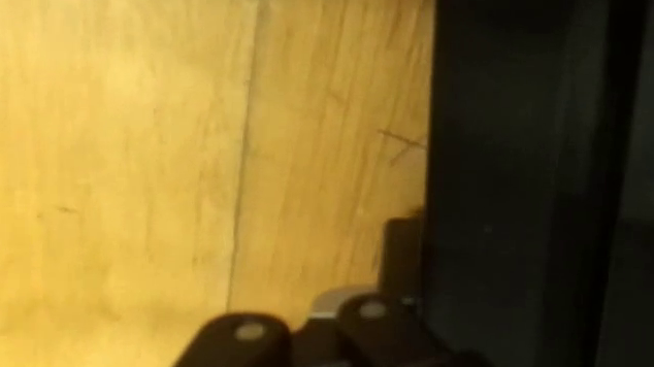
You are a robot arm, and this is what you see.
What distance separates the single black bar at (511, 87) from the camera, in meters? Estimated at 0.130 meters.
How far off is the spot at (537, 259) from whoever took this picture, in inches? It's about 5.5 inches away.
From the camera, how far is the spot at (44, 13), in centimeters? Estimated at 16.7 centimeters.
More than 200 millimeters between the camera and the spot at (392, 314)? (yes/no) No.
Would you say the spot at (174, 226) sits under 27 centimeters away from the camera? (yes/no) Yes.
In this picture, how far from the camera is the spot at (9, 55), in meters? Roughly 0.171 meters from the viewpoint.
